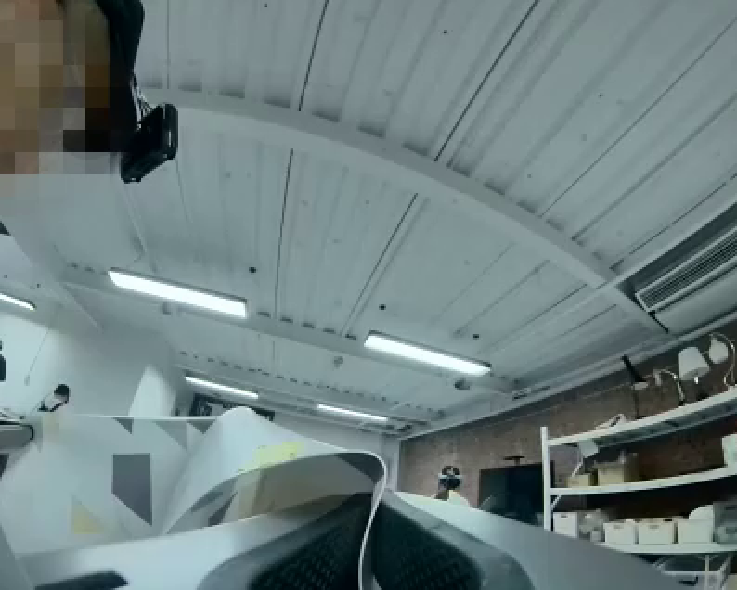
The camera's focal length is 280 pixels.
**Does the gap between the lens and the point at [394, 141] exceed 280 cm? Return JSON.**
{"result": false}

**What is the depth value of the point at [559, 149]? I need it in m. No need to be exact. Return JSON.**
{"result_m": 1.23}

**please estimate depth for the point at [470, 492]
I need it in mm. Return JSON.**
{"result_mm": 3166}

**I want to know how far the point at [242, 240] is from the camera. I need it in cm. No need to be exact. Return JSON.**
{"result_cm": 202}

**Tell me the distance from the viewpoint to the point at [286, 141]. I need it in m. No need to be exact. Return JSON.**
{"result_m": 1.23}

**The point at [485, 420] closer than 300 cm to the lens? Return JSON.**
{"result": false}

